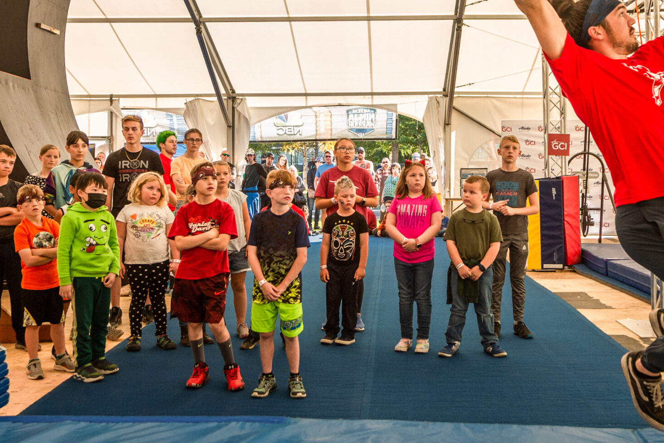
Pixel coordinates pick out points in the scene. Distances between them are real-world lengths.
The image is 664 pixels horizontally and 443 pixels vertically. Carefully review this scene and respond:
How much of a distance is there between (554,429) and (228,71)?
11.8 meters

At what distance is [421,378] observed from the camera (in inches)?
154

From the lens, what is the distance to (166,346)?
187 inches

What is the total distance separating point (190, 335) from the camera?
3.87m

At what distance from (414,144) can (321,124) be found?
6.03 meters

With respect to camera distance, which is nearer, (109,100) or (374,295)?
(374,295)

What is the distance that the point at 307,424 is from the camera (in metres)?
2.60

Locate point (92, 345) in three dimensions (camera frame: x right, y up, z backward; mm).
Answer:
(-1514, -775, -4126)

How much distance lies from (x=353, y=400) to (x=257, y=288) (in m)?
0.84

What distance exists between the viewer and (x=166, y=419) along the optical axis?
279 cm

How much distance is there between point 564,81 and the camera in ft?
6.69

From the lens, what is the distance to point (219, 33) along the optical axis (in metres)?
12.1

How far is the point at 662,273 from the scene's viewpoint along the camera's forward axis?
75.6 inches

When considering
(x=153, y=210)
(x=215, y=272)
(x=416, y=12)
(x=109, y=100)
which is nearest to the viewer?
(x=215, y=272)

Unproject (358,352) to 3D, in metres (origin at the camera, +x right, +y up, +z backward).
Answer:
(0.21, -0.94, -4.54)

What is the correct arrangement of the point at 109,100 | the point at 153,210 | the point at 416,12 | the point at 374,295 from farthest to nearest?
the point at 109,100
the point at 416,12
the point at 374,295
the point at 153,210

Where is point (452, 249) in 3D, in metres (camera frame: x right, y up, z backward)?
(0.86, -0.19, -4.25)

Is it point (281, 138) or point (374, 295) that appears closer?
point (374, 295)

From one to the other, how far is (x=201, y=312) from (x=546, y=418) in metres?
2.07

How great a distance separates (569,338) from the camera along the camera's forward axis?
4769mm

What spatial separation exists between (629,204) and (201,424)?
6.33ft

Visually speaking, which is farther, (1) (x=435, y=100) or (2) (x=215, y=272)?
(1) (x=435, y=100)

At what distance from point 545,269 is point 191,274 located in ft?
20.2
